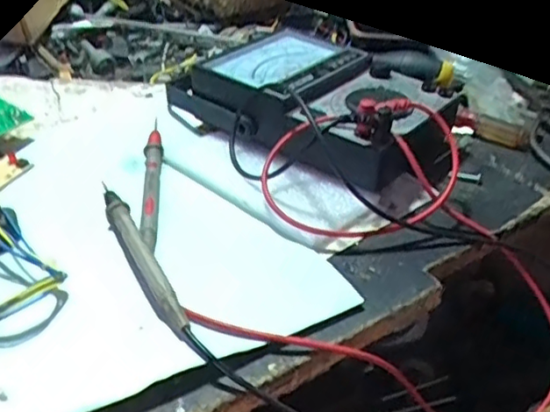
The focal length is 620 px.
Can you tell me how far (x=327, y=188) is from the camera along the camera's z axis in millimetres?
388

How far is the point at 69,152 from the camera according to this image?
0.433 meters

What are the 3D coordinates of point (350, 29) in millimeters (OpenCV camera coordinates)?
(62, -146, 512)

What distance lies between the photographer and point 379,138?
36.5cm

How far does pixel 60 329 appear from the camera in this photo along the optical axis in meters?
0.306

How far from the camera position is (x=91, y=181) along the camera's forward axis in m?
0.398

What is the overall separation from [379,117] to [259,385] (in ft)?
0.542

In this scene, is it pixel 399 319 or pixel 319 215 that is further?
pixel 319 215

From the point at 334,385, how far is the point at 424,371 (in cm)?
9.8

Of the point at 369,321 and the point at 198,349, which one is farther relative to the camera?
the point at 369,321

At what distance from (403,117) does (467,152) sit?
83mm

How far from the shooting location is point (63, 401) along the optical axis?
26.6 cm

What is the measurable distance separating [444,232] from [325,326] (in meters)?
0.107

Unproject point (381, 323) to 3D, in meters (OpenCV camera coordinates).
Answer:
(0.055, 0.061, 0.321)

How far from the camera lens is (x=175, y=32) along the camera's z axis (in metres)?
0.575

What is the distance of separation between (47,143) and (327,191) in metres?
0.202

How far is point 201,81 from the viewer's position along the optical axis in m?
0.429

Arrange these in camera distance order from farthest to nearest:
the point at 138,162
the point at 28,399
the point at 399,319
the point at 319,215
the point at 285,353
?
1. the point at 138,162
2. the point at 319,215
3. the point at 399,319
4. the point at 285,353
5. the point at 28,399

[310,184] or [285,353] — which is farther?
[310,184]

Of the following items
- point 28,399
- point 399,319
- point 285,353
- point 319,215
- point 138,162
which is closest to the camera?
point 28,399

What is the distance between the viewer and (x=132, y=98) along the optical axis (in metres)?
0.476

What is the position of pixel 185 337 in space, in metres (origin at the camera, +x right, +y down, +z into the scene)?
(-0.042, 0.061, 0.291)

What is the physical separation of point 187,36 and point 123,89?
4.47 inches
